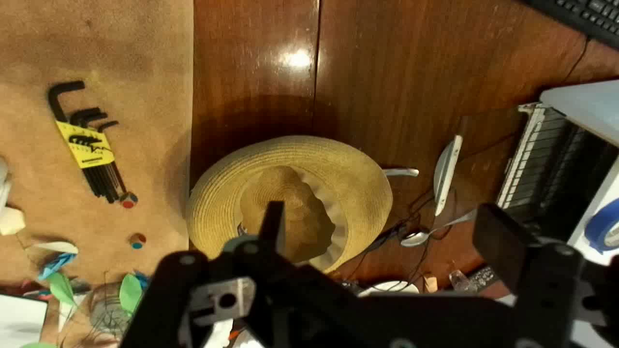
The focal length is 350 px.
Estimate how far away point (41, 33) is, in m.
0.42
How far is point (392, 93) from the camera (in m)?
0.60
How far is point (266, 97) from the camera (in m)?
0.55
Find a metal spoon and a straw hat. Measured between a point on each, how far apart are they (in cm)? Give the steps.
Metal spoon: pixel (415, 239), depth ≈ 81.7 cm
Straw hat: pixel (358, 179), depth ≈ 53.7 cm
Offset in the image plane ≈ 21.9 cm
Depth offset = 81.7 − 53.7 = 28.0 cm
Total distance = √(offset in the image plane² + depth offset²) = √(21.9² + 28.0²) = 35.5 cm
